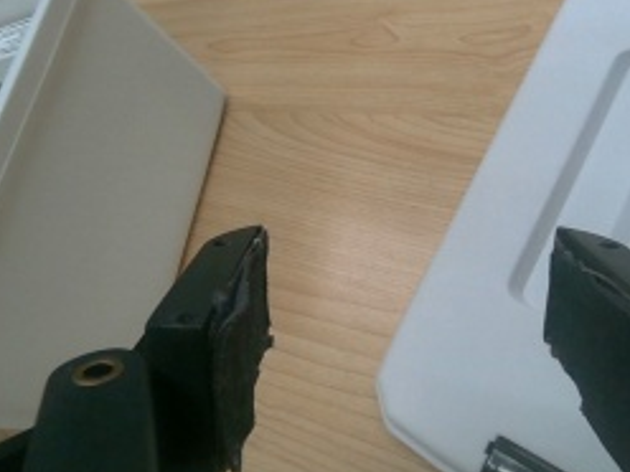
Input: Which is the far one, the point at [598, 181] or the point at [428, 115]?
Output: The point at [428, 115].
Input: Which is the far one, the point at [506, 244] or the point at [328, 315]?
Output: The point at [328, 315].
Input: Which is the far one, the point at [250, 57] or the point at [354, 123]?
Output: The point at [250, 57].
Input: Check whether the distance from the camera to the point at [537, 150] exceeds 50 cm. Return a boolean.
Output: False
